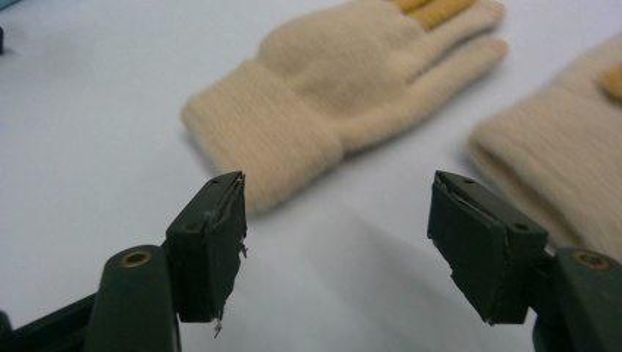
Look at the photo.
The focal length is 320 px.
What's the camera's distance to the spot at pixel x=128, y=137 in centimetres?
around 18.0 centimetres
Looking at this photo, what's the depth of the spot at pixel x=588, y=38 in centimetres?
around 18.7 centimetres
Is the spot at pixel x=226, y=192 located more distant from the camera compared to the spot at pixel x=587, y=81?
no
